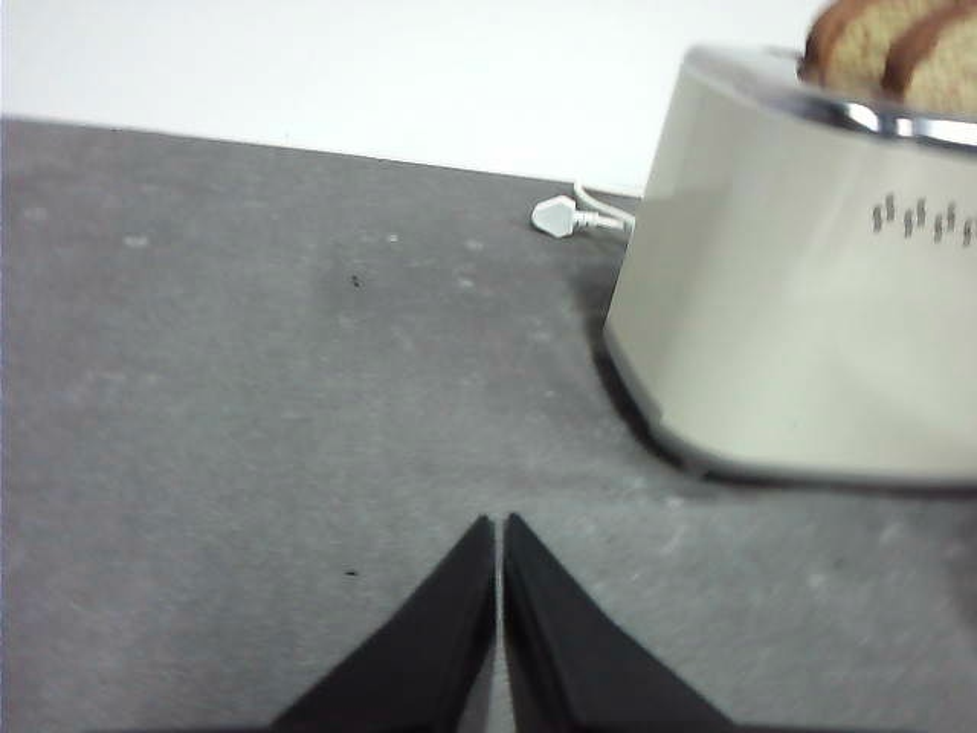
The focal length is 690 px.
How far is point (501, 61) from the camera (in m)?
0.686
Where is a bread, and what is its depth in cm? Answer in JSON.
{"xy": [935, 60], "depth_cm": 28.9}
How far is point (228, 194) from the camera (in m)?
0.557
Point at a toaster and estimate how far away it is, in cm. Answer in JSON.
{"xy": [802, 292], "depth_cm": 28.7}
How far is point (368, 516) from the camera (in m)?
0.290
